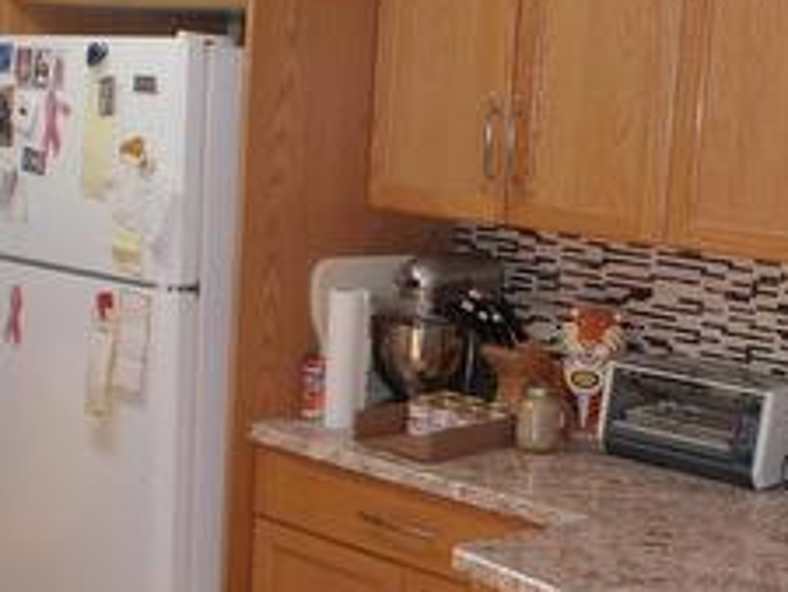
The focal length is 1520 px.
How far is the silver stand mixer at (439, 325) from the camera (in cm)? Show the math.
Endpoints: (374, 331), (523, 332)
True span ≈ 30.4 cm
Apparent span = √((523 - 374)² + (332 - 331)²) = 149 px
Depth = focal length × true span / apparent span = 1520 × 30.4 / 149 = 310.1 cm
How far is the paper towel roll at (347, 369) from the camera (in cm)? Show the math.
Endpoints: (347, 288), (344, 432)
True span ≈ 28.0 cm
Apparent span = √((347 - 344)² + (432 - 288)²) = 144 px
Depth = focal length × true span / apparent span = 1520 × 28.0 / 144 = 295.6 cm
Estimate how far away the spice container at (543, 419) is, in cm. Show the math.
Endpoints: (540, 386), (540, 453)
True span ≈ 12.8 cm
Apparent span = 453 - 386 = 67 px
Depth = focal length × true span / apparent span = 1520 × 12.8 / 67 = 290.4 cm
